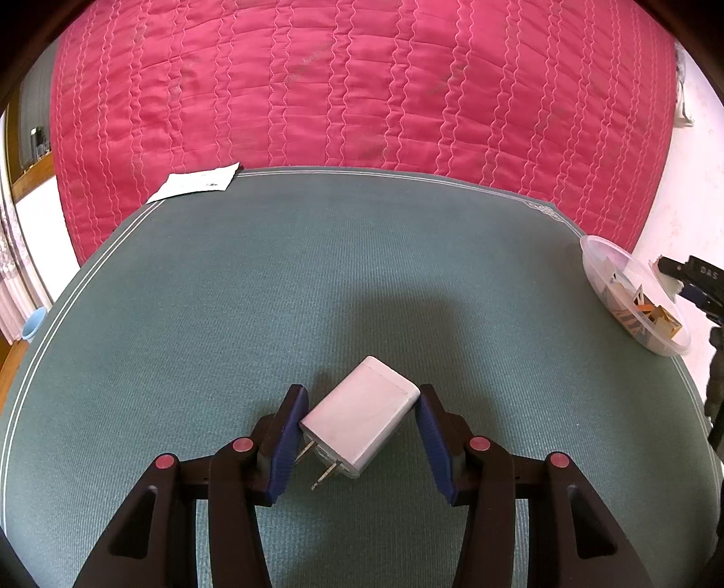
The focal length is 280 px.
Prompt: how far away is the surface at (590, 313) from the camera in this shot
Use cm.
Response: Looking through the camera, the surface at (590, 313) is about 22.1 centimetres away.

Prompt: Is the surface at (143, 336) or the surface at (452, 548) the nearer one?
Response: Of the surface at (452, 548) and the surface at (143, 336), the one nearer the lens is the surface at (452, 548).

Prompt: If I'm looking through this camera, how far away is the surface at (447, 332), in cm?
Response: Seen from the camera, the surface at (447, 332) lies at a depth of 18.4 centimetres.

